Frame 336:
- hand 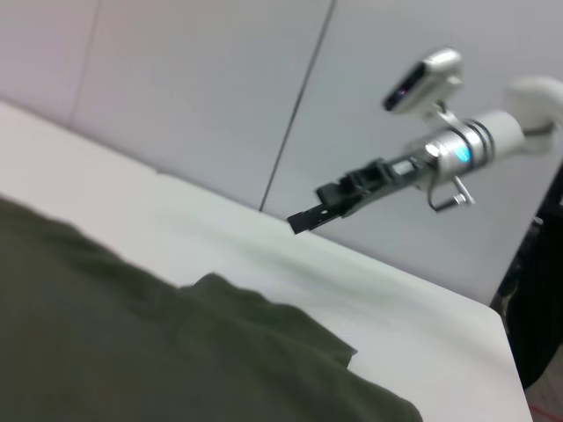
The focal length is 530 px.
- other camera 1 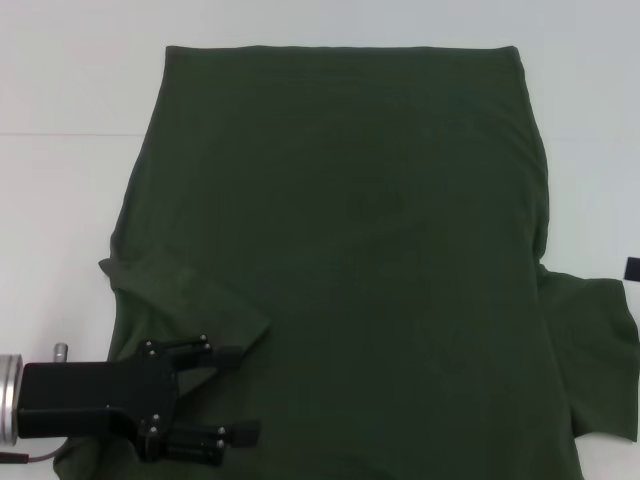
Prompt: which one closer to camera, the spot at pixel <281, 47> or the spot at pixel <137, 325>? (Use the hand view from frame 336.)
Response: That's the spot at pixel <137, 325>.

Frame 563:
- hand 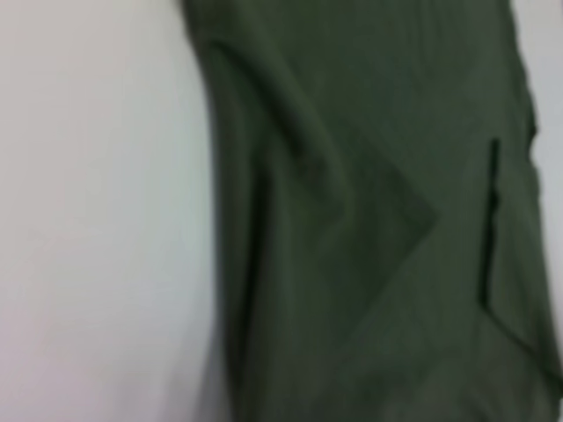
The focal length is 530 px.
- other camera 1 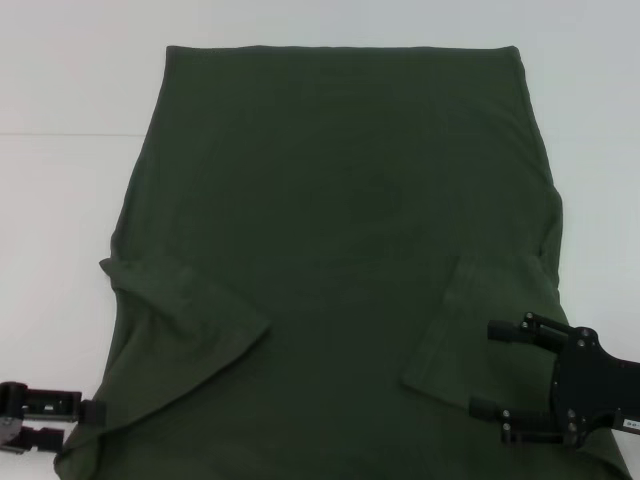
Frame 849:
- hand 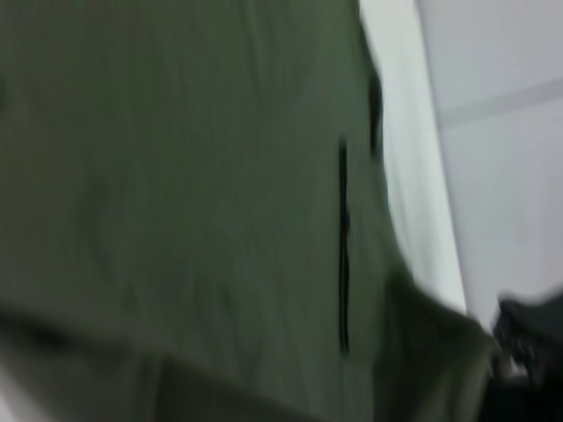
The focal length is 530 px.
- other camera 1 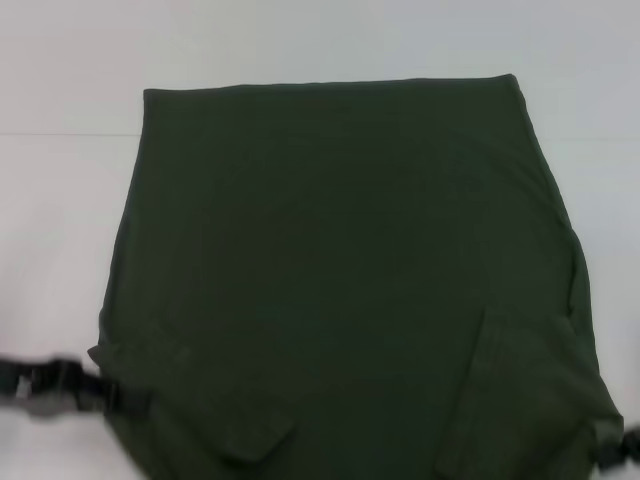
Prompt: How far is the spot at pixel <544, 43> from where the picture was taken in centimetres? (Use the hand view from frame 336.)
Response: Close to 72.1 cm.

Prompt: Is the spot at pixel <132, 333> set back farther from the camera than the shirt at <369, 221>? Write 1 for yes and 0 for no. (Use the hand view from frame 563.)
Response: 0

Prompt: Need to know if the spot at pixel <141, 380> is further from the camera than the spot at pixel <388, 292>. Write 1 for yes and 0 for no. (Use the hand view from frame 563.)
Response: 0

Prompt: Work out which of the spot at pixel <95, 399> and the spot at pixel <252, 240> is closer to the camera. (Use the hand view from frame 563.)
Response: The spot at pixel <95, 399>, I think.

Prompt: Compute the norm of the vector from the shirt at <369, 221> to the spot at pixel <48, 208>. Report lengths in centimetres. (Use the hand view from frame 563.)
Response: They're about 19.0 cm apart.

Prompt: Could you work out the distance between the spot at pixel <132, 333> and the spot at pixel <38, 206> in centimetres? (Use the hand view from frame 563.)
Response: That's roughly 5.3 cm.

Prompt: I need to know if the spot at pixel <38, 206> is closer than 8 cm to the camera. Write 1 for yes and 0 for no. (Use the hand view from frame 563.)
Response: 0

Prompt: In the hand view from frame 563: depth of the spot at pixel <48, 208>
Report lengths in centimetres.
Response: The camera is 17.3 cm from the spot at pixel <48, 208>.

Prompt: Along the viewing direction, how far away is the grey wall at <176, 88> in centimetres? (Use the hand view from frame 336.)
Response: 86.9 cm, roughly.

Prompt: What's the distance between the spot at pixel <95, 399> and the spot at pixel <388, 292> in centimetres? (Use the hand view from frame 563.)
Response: Best guess: 18.4 cm.

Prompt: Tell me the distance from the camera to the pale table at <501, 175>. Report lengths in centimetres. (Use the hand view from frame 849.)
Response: It's roughly 83.8 cm from the lens.

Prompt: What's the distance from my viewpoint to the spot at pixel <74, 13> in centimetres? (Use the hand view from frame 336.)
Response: Around 88.8 cm.

